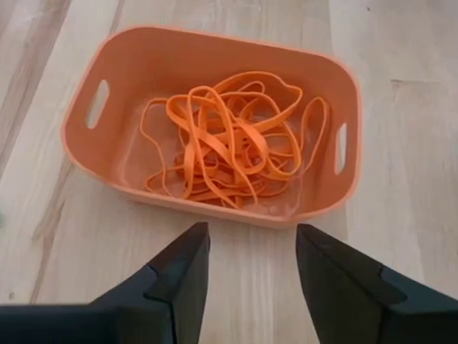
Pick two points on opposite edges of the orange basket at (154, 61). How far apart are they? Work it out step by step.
Actual size ≈ 15.5 cm
Opposite edges: (74, 98), (359, 153)
Size in the image = √((359 - 74)² + (153 - 98)²) = 290 px
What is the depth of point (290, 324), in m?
0.188
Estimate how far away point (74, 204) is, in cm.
21.3
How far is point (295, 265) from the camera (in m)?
0.202
